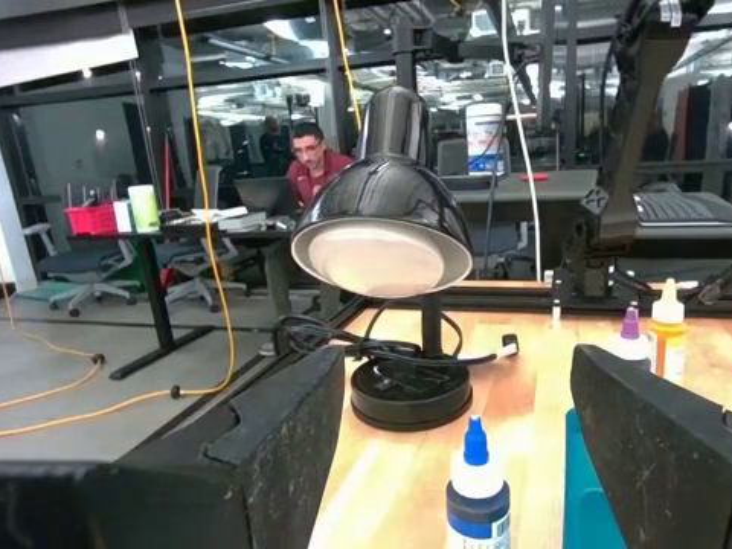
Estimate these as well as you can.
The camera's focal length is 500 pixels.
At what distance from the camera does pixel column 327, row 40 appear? 354.2 centimeters
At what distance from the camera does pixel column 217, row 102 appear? 389.1 centimeters
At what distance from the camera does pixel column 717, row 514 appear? 5.7 centimeters
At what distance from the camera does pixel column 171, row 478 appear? 4.6 centimeters
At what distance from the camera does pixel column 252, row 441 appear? 6.5 centimeters
